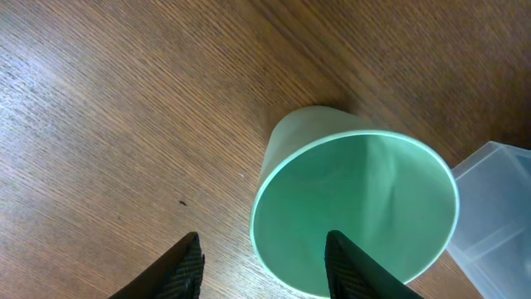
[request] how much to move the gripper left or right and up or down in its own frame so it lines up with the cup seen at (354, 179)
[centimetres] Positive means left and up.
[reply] -5.7, -2.1
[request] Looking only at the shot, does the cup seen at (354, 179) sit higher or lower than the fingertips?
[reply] higher
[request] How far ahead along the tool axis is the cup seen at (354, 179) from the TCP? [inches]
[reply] 3.0
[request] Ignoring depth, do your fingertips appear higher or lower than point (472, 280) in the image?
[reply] higher
